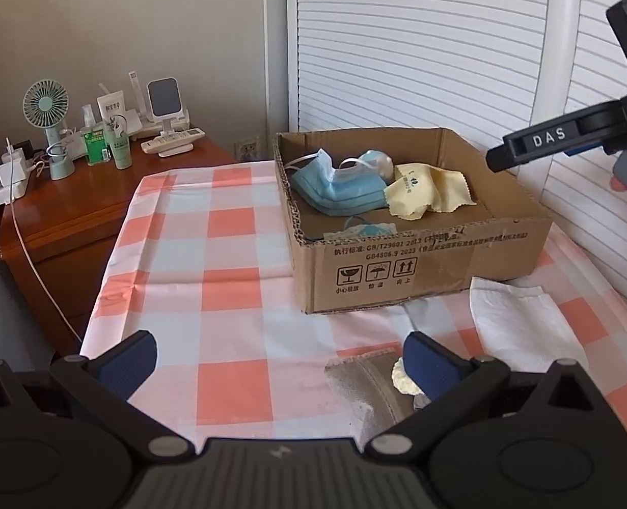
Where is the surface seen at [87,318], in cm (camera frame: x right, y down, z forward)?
(-43.8, 13.0, 64.3)

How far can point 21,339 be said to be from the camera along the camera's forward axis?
49.5 centimetres

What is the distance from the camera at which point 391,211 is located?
42.4cm

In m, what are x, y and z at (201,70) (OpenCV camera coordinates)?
(-0.298, -0.505, 0.922)

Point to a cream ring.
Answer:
[402,374]

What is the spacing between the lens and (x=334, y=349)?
0.991 ft

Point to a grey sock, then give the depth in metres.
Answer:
[361,387], 0.248 metres

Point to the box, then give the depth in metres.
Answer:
(417, 259), 0.309 metres

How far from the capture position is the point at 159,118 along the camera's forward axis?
70.1 cm

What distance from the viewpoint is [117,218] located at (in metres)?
0.57

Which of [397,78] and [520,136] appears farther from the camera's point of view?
[397,78]

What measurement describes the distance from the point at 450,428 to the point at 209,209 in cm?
43.0

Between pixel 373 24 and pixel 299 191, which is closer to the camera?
pixel 299 191

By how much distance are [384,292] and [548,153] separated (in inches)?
7.21

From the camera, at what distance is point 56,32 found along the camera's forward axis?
2.074ft

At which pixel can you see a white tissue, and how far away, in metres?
[519, 315], 0.310 metres

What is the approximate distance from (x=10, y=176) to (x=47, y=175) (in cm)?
10.3

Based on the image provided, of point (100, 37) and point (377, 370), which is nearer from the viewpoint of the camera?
point (377, 370)

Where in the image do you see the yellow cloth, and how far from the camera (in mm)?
(425,198), 418 mm

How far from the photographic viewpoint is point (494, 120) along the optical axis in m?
0.58

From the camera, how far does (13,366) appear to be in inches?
16.78

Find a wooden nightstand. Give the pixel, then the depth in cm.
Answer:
(81, 208), 56.6 cm

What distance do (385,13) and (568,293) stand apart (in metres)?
0.65
